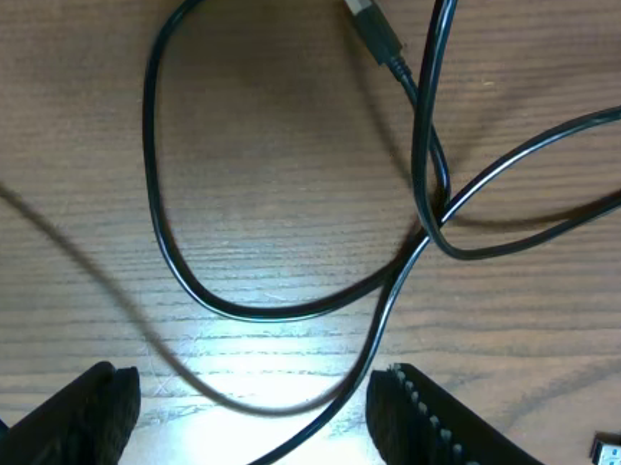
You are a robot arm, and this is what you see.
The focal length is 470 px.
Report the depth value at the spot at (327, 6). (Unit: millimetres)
184 millimetres.

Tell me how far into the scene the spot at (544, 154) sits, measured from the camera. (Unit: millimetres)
209 millimetres.

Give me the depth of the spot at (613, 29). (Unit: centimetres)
20.6 centimetres.

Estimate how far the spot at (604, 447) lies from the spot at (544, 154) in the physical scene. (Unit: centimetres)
13.9 centimetres.

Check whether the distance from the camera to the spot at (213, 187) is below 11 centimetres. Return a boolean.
False

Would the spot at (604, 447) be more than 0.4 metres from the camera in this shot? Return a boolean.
False

